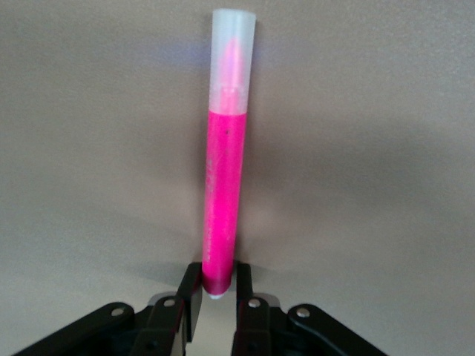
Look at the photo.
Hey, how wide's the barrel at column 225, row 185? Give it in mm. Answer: A gripper closing on the barrel at column 225, row 185 needs an opening of about 15 millimetres.
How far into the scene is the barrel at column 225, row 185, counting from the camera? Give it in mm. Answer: The distance between the lens and the barrel at column 225, row 185 is 120 millimetres.
